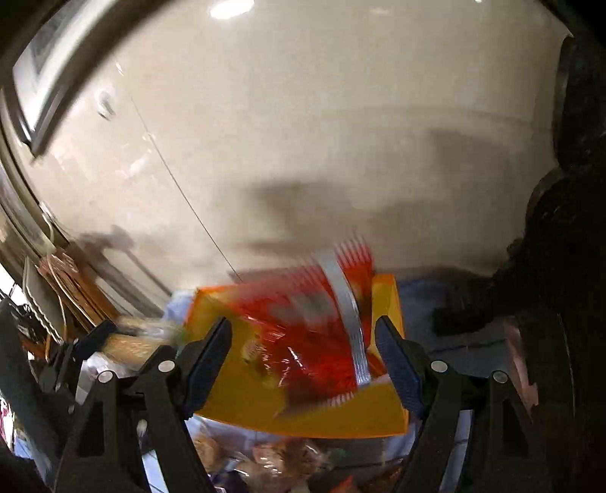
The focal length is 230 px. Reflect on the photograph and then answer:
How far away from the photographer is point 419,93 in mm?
158

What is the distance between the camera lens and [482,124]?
0.16 metres

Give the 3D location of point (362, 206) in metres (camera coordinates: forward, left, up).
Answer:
(0.267, -0.068, 0.062)

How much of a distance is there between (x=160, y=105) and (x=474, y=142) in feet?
1.17

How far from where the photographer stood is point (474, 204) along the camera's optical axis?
0.23m

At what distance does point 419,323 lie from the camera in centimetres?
33.0

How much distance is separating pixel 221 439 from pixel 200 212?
370 mm

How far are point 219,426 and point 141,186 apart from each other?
1.360 feet

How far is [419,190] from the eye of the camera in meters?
0.24

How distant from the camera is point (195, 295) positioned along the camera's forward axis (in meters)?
0.35

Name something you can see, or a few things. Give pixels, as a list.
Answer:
- orange tray [341, 417]
- red snack bag [314, 330]

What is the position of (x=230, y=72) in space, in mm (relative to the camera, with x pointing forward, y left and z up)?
(166, 73, 181)

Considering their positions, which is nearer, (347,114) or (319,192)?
(347,114)

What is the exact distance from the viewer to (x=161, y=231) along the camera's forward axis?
0.36 metres

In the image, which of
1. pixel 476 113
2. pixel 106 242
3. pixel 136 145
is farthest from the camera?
pixel 106 242

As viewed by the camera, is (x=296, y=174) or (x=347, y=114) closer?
(x=347, y=114)

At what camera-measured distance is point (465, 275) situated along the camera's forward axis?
326mm

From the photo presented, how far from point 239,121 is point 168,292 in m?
0.51
